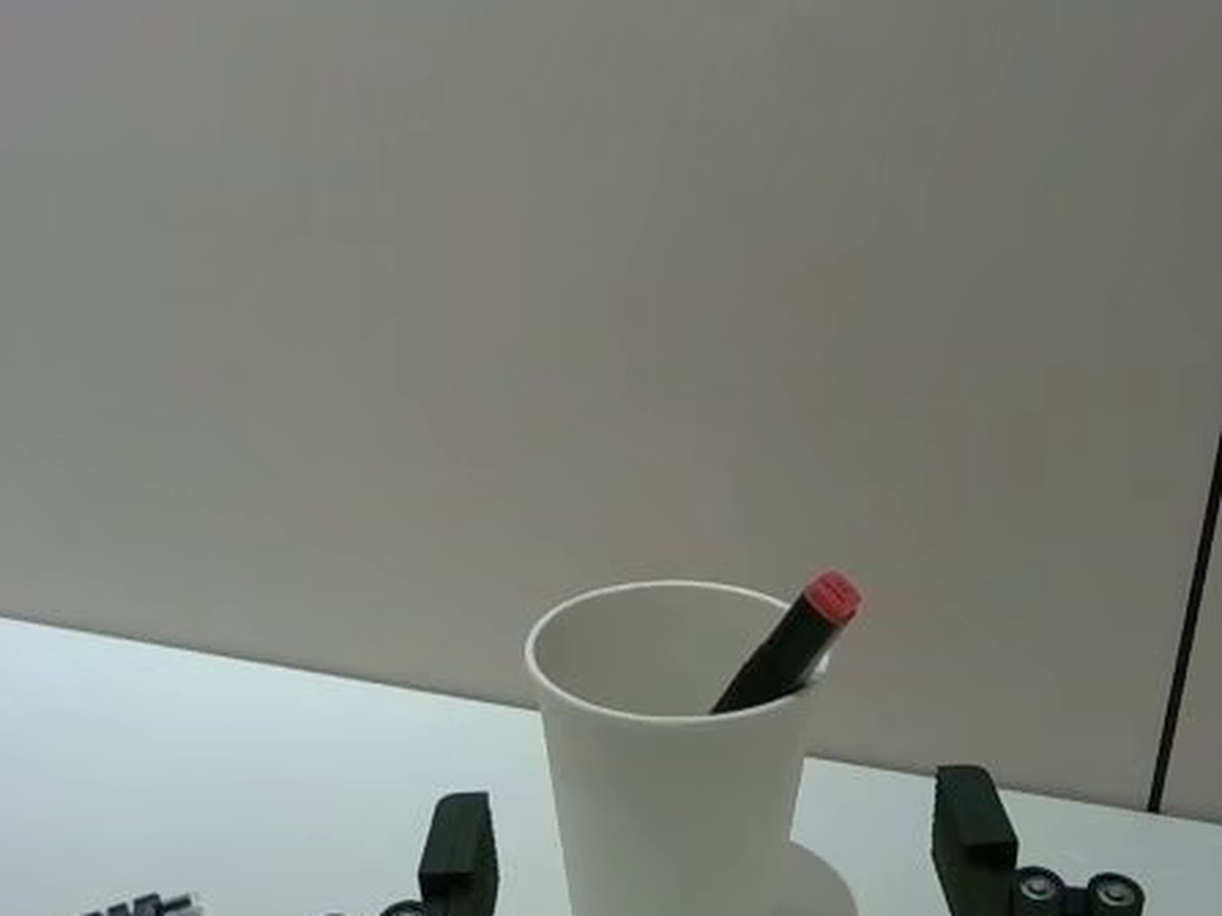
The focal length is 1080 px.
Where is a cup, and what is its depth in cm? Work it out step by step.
Position in the image: (673, 799)
Opposite edges: (559, 816), (799, 773)
Apparent size = √((799 - 559)² + (816 - 773)²) = 244 px
True size ≈ 6.6 cm
Depth = focal length × true size / apparent size = 1080 × 6.6 / 244 = 29.2 cm
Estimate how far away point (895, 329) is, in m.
0.38
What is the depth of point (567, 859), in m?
0.31
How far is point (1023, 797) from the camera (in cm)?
42.0
